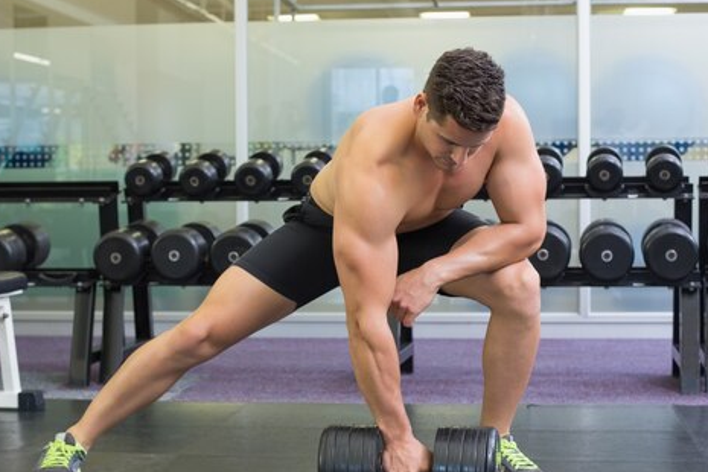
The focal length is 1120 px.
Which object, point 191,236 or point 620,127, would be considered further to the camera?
point 620,127

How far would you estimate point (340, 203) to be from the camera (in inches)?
89.0

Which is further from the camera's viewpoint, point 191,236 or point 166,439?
point 191,236

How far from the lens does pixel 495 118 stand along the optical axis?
204cm

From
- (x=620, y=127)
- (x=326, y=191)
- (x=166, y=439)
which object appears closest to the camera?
(x=326, y=191)

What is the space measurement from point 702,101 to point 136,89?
9.93ft

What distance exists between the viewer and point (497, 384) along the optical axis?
256cm

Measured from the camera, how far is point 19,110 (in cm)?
625

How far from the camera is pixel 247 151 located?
6048 mm

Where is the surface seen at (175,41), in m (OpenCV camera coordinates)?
(-0.97, -1.06, 6.10)

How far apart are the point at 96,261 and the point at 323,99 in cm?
197

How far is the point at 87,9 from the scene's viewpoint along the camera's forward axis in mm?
6174

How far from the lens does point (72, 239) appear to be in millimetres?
6227

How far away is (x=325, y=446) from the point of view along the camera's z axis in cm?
244

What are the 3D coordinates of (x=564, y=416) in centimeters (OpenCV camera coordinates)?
(68, 58, 360)

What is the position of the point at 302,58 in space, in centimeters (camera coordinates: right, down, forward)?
(-28, -95, 603)

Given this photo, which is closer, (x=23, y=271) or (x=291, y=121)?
(x=23, y=271)

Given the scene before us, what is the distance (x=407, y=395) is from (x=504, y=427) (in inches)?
63.1

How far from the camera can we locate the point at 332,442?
7.96 feet

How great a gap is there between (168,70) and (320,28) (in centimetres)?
87

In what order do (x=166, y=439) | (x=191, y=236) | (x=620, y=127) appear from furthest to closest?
(x=620, y=127) > (x=191, y=236) > (x=166, y=439)

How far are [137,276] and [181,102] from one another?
1887 mm

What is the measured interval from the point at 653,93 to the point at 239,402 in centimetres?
302
